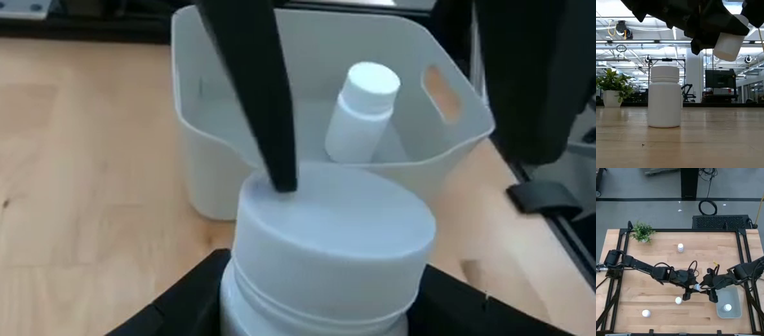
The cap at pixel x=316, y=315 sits six centimetres from the camera.
